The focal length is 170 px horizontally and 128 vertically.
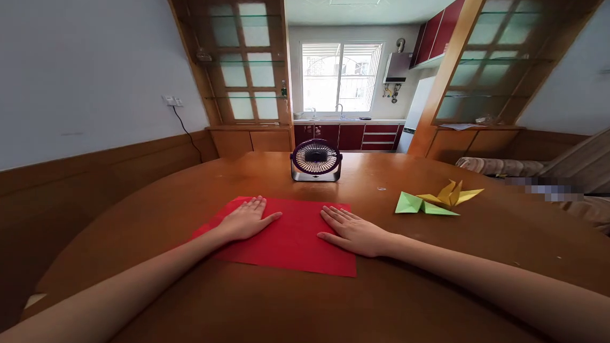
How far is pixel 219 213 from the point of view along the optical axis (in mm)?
397

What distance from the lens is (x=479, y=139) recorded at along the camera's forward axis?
171.4 cm

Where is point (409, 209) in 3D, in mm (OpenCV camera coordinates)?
(245, 118, 387)

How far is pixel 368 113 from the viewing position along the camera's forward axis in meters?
3.418

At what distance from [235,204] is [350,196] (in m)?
0.303

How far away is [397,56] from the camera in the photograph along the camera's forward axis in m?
2.878

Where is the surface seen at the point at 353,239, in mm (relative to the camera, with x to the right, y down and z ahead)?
(81, 150, 274)

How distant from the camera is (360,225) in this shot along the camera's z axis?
0.993 feet

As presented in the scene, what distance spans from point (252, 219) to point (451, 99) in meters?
2.274

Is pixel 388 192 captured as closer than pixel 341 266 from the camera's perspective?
No

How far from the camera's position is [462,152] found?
5.736 feet

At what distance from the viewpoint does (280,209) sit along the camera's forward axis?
40.6cm

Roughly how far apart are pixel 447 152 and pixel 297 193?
1.959m

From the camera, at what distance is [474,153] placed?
1724mm

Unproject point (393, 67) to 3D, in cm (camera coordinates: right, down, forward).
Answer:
(154.3, -241.6, 302.5)

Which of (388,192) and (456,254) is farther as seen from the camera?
(388,192)

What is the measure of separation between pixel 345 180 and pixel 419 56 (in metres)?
3.675

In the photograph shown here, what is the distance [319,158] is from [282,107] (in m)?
1.574

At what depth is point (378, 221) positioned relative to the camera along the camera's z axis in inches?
13.98

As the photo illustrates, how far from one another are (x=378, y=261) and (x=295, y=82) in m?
2.917
